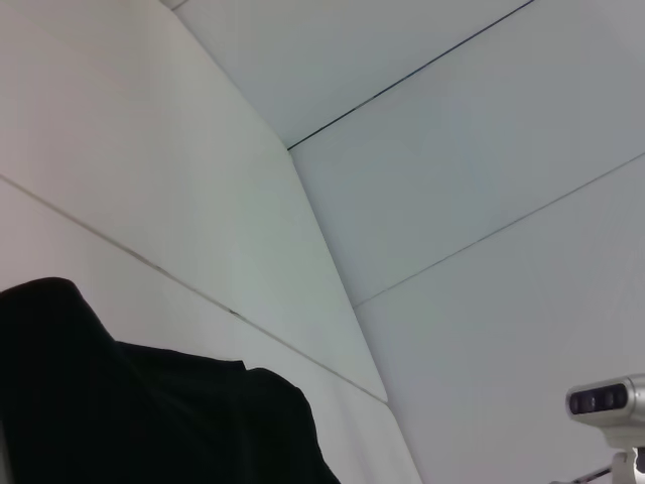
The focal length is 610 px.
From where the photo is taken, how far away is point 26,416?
28.4 centimetres

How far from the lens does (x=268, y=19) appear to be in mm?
993

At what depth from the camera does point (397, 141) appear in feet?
3.732

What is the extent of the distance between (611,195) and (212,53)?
662 mm

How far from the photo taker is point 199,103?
2.654 feet

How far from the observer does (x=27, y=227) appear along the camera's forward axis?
358mm

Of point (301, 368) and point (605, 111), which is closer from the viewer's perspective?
point (301, 368)

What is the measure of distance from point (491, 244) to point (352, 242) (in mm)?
244

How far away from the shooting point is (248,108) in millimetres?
1085

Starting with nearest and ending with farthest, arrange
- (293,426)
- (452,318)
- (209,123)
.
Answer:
(293,426) → (209,123) → (452,318)

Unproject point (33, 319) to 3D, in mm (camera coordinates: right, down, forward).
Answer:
(-146, 38, 321)

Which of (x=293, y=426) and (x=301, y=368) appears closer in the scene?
(x=293, y=426)

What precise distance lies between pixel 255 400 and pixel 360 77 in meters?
0.792

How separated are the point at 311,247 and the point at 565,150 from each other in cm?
43.6

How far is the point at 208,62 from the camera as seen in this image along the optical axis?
3.184 feet

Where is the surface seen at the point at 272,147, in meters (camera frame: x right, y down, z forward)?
(-0.077, -0.176, 1.100)

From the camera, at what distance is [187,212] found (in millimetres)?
590

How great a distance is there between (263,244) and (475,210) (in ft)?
1.397

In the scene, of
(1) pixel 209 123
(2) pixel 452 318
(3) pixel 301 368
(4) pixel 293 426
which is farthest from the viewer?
(2) pixel 452 318

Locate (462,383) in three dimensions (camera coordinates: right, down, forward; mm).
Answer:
(218, 206, 920)

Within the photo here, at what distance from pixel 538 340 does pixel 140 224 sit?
637mm

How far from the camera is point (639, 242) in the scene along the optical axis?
890 mm

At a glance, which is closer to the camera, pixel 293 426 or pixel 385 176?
pixel 293 426
